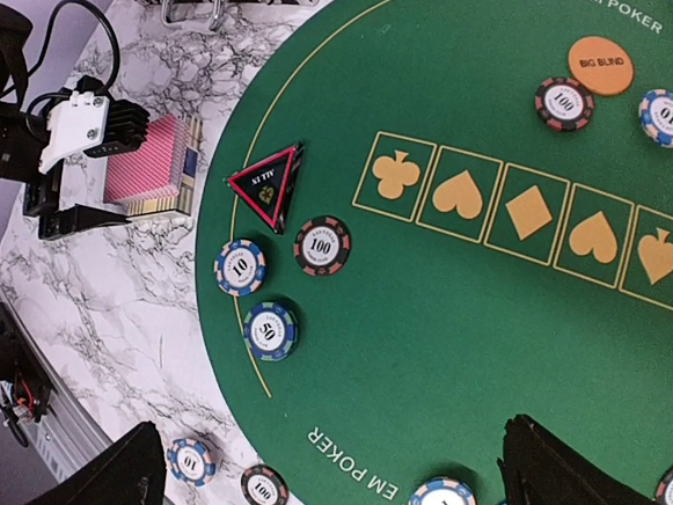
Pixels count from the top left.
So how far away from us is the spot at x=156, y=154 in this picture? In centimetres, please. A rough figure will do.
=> 30 cm
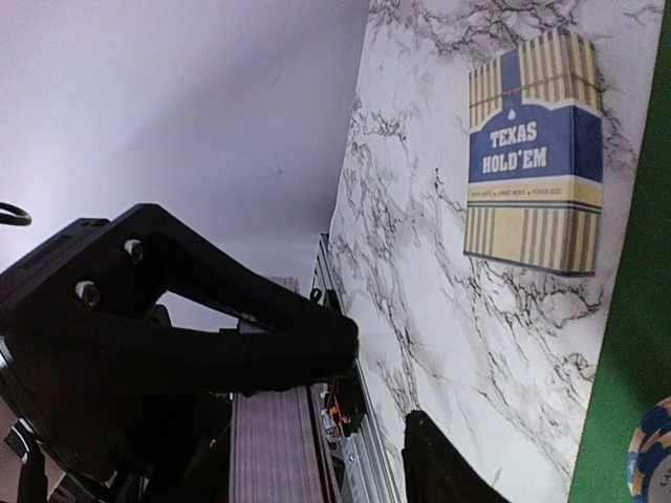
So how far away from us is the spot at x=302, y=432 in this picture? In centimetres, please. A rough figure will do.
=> 7 cm
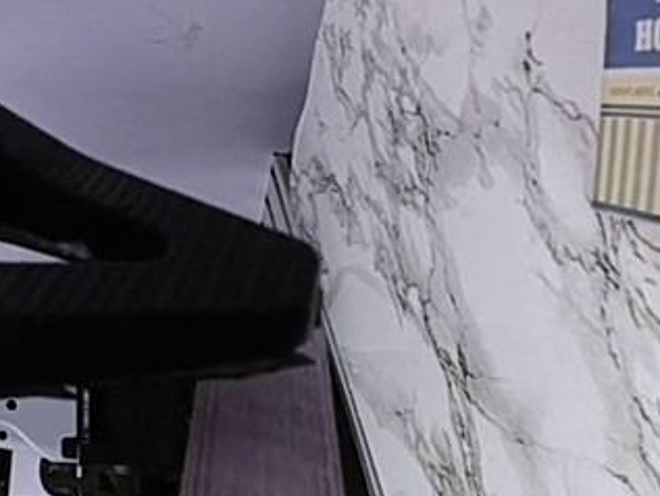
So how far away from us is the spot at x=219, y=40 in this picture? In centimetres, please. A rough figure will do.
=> 51 cm
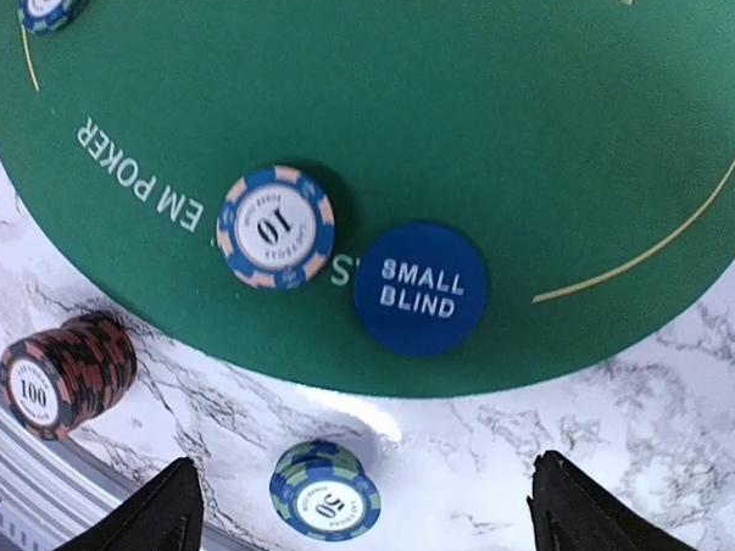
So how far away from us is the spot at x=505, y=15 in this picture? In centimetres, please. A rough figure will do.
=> 14 cm
